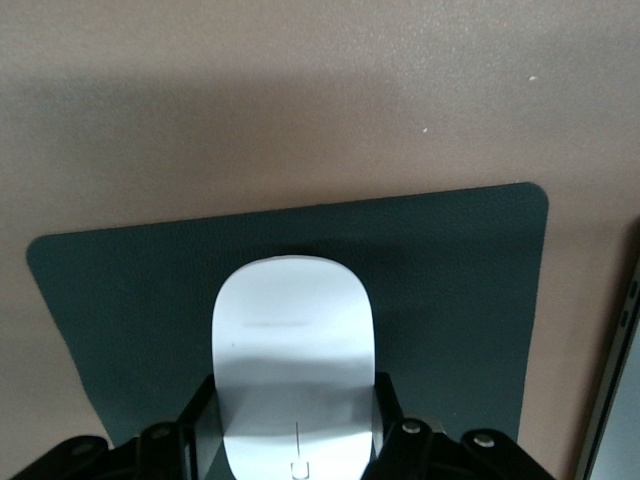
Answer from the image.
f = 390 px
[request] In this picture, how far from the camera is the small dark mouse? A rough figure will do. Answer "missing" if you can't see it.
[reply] missing
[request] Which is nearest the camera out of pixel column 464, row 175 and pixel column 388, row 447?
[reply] Pixel column 388, row 447 is closest.
